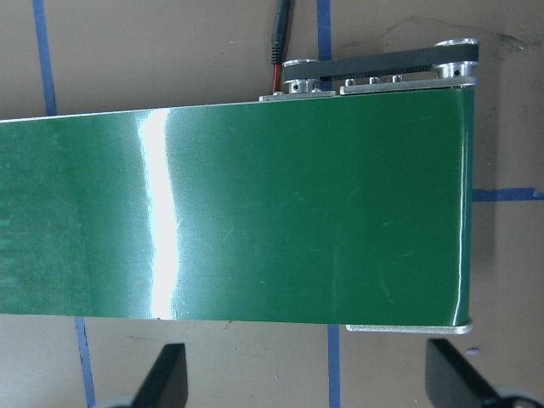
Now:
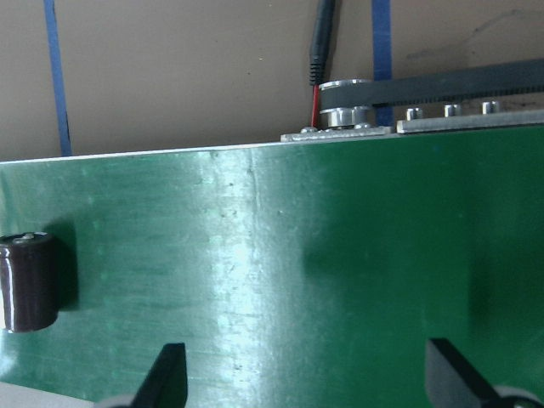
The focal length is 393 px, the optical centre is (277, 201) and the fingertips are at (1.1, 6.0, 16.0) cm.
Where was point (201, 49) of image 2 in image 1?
[181, 32]
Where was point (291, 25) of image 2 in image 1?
[257, 17]
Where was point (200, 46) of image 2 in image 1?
[180, 29]
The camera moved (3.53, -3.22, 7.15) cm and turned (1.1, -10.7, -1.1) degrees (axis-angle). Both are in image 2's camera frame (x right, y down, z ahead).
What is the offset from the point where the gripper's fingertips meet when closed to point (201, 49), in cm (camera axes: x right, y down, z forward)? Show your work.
In image 1: (181, 32)
Lens distortion: small
With the camera's turn undone = (181, 32) rotated by (-1.1, 10.7, 1.1) degrees = (260, 44)
Parallax in x = 260 - 201 = 59 px
Pixels from centre = 260 - 277 = -17 px
Depth = (focal length * move right - pixels from centre * move ahead) / parallax = (393 * 3.53 - (-17) * 7.15) / 59 = (1387.29 - (-121.55)) / 59 = 1508.84 / 59 = 25.6 cm
Right of the camera = (x - centre x) * depth / focal length = (201 - 277) * 25.6 / 393 = -5.0 cm
Down from the camera = (y - centre y) * depth / focal length = (49 - 201) * 25.6 / 393 = -9.9 cm
Offset = (right, down, depth) - fingertips = (-5.0, -9.9, 25.6) - (1.1, 6.0, 16.0) = (-6.1, -15.9, 9.6) cm
Between the fingers? no
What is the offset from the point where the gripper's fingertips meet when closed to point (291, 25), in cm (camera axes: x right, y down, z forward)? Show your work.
In image 1: (257, 17)
Lens distortion: small
With the camera's turn undone = (257, 17) rotated by (-1.1, 10.7, 1.1) degrees = (334, 25)
Parallax in x = 334 - 291 = 43 px
Pixels from centre = 334 - 277 = 57 px
Depth = (focal length * move right - pixels from centre * move ahead) / parallax = (393 * 3.53 - 57 * 7.15) / 43 = (1387.29 - 407.55) / 43 = 979.74 / 43 = 22.8 cm
Right of the camera = (x - centre x) * depth / focal length = (291 - 277) * 22.8 / 393 = 0.8 cm
Down from the camera = (y - centre y) * depth / focal length = (25 - 201) * 22.8 / 393 = -10.2 cm
Offset = (right, down, depth) - fingertips = (0.8, -10.2, 22.8) - (1.1, 6.0, 16.0) = (-0.3, -16.2, 6.8) cm
Between the fingers? no
